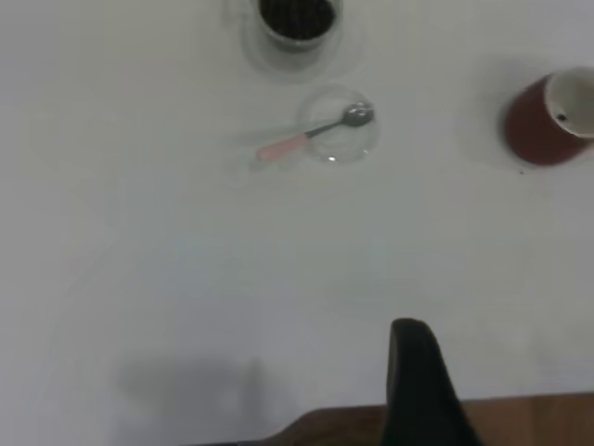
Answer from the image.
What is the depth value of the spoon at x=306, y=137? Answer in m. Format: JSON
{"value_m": 0.607}
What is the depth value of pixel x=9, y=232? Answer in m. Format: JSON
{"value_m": 0.557}
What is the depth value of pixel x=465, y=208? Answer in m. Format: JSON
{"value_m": 0.618}
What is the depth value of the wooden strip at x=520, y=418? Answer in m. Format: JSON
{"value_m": 0.589}
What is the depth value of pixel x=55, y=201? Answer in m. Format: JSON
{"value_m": 0.568}
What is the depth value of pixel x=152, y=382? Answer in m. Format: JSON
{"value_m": 0.547}
